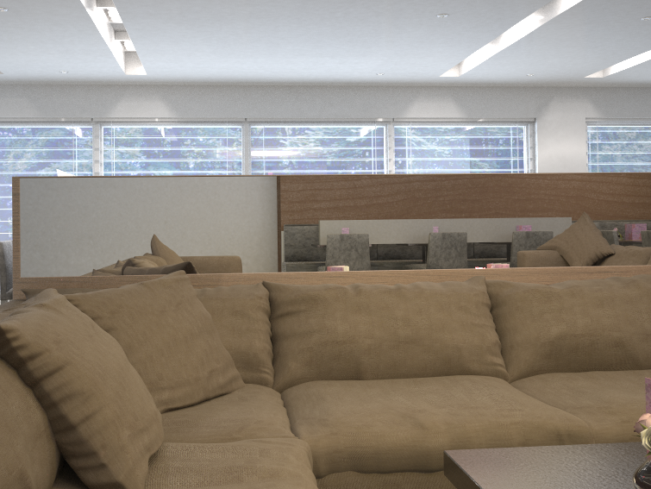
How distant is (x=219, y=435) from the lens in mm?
1683

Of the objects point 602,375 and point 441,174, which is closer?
point 602,375

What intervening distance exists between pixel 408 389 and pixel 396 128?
24.6ft

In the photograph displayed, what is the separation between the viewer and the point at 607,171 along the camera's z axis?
971 centimetres

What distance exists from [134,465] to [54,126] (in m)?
8.13

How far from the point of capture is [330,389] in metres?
2.05

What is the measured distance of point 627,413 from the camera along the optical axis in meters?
1.83

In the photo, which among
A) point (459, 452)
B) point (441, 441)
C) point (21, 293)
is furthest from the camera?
point (21, 293)

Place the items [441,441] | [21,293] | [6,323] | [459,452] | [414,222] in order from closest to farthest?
[6,323]
[459,452]
[441,441]
[21,293]
[414,222]

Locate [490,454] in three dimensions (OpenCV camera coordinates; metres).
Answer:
(0.30, 0.39, 1.44)

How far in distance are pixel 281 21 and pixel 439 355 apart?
4.51 m

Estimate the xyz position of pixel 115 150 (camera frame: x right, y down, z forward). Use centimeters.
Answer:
(-247, -111, 885)

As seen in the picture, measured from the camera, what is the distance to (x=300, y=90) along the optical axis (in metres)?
8.97

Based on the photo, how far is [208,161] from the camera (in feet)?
29.5

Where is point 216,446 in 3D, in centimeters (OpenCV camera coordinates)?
(-22, 41, 155)

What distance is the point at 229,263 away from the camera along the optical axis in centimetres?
249

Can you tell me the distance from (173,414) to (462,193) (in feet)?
4.19

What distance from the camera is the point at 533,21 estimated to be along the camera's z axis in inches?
260

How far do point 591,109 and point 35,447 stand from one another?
30.5 feet

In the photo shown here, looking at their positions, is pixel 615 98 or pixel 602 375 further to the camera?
pixel 615 98

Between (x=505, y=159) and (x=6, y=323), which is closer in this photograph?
(x=6, y=323)

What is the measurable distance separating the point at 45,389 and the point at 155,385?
54cm

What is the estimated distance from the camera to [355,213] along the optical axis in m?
2.54
